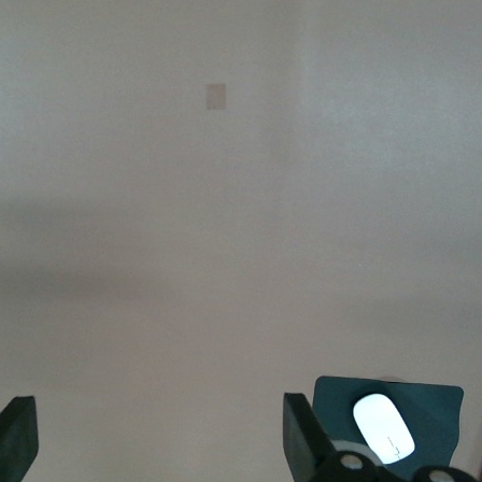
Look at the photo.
width (the mouse) (mm):
58
the mouse tip-to-tip length (mm):
97
